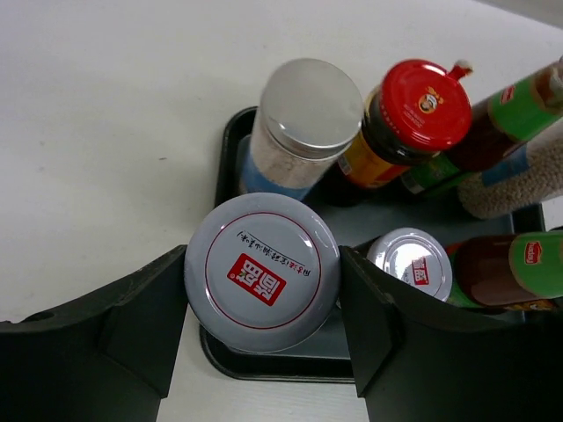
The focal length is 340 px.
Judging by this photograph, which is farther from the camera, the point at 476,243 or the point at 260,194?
the point at 476,243

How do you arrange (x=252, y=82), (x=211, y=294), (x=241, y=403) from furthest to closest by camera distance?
1. (x=252, y=82)
2. (x=241, y=403)
3. (x=211, y=294)

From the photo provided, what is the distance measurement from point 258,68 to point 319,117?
0.211 metres

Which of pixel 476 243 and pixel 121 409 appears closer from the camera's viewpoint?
pixel 121 409

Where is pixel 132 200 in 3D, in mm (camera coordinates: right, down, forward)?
(-126, -14, 303)

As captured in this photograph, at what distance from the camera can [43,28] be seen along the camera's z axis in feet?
1.078

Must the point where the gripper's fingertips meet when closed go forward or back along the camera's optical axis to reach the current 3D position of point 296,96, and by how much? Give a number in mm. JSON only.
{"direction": "forward", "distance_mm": 37}

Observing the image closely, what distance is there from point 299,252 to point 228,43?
1.022 feet

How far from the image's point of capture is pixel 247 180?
0.879 ft

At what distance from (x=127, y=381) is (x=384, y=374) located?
0.211ft

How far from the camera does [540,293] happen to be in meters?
0.203

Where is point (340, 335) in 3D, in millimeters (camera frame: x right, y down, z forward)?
(59, 107, 307)

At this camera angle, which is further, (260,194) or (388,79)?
(388,79)

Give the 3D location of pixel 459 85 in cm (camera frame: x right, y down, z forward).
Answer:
(12.6, -8.9, 23.2)

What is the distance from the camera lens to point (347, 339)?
0.424ft

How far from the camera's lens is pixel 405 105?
0.715ft

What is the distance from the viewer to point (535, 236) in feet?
0.677

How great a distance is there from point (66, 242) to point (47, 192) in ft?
0.156

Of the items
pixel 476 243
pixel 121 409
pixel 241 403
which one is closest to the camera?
pixel 121 409

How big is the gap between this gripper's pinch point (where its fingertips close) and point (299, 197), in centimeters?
11.8

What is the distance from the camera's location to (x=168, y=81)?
340 mm

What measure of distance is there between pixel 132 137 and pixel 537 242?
0.323 metres

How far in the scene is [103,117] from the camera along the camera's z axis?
0.317 m

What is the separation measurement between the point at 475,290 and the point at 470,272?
0.014 m

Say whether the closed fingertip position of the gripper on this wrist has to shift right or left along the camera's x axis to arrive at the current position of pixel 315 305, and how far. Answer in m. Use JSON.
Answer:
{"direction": "right", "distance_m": 0.020}

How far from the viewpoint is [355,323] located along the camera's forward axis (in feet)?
0.382

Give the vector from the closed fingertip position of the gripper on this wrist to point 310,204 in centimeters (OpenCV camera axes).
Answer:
(4.0, -2.8, 18.6)
